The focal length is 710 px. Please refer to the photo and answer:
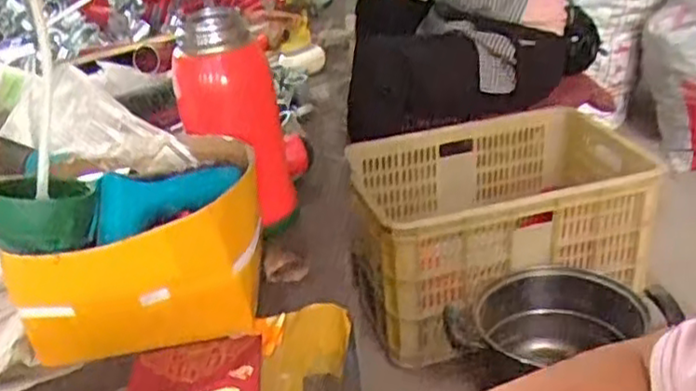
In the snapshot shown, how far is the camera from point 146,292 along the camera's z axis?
18.08 inches

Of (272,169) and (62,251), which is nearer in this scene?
(62,251)

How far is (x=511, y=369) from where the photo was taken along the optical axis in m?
1.100

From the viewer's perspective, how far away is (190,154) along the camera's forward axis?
56.9 cm

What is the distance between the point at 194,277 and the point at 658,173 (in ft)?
3.344

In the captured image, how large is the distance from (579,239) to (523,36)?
593 mm

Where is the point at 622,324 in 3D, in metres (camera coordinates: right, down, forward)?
(0.489, 0.230, 1.252)

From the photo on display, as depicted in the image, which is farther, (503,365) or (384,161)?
(384,161)

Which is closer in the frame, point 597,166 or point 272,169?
point 272,169

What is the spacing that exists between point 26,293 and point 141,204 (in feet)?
0.303

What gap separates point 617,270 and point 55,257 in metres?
1.113

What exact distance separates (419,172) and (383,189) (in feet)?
0.303

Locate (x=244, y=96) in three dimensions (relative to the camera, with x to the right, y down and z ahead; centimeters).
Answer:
(-8.5, -8.2, 58.1)

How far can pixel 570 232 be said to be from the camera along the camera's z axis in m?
1.234

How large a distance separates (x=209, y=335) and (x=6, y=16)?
905 mm

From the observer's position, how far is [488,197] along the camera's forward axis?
1.597 metres

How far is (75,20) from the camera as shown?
1155mm

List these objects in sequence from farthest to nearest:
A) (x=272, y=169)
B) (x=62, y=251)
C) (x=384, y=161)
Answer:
(x=384, y=161) > (x=272, y=169) > (x=62, y=251)

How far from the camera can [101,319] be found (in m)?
0.469

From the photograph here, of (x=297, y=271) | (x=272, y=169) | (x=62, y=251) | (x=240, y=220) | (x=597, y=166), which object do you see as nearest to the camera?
(x=62, y=251)

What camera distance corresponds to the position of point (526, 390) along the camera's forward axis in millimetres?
341

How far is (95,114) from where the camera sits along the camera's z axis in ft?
1.794

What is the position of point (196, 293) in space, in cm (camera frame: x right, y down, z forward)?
(-10.0, 6.5, 46.4)
